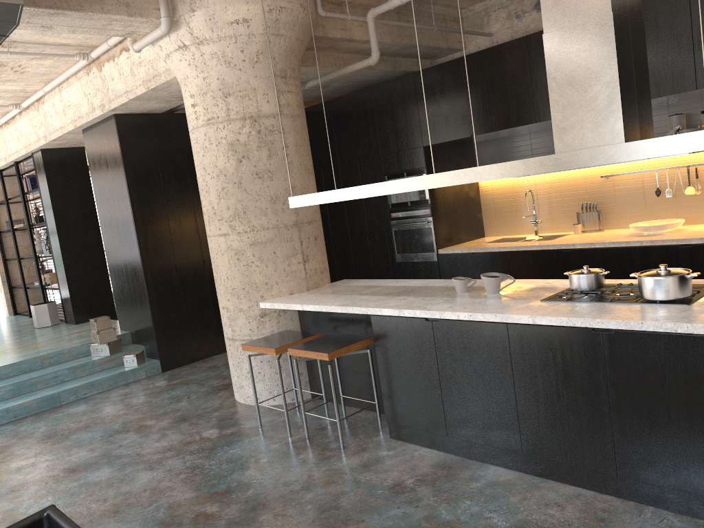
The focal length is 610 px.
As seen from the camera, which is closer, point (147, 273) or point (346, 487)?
point (346, 487)

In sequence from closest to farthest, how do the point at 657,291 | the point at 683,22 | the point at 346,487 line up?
1. the point at 657,291
2. the point at 346,487
3. the point at 683,22

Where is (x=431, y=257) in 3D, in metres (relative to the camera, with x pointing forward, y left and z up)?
(7.30, -0.95, 0.08)

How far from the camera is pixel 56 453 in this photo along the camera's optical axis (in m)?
5.00

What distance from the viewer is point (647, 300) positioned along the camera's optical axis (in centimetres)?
319

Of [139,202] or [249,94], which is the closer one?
[249,94]

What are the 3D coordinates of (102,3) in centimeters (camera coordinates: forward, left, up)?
(453, 185, 193)

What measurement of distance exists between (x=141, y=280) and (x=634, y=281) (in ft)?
17.6

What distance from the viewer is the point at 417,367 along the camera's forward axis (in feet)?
13.1

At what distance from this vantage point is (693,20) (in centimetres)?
490

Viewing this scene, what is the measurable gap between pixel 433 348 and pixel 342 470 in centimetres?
99

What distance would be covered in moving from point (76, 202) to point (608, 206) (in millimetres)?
7223

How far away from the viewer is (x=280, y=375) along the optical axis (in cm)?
456

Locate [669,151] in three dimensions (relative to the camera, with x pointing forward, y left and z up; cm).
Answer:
(285, -149, 53)

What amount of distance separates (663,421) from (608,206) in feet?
14.0

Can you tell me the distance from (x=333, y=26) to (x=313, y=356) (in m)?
3.54

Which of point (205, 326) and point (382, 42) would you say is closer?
point (382, 42)

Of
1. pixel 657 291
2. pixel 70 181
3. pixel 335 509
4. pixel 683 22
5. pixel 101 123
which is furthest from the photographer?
pixel 70 181

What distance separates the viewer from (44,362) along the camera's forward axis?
694 centimetres

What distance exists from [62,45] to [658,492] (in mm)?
6362

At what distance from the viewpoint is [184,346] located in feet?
24.2

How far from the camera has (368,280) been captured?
217 inches

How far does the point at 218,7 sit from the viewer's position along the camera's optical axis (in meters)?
4.81
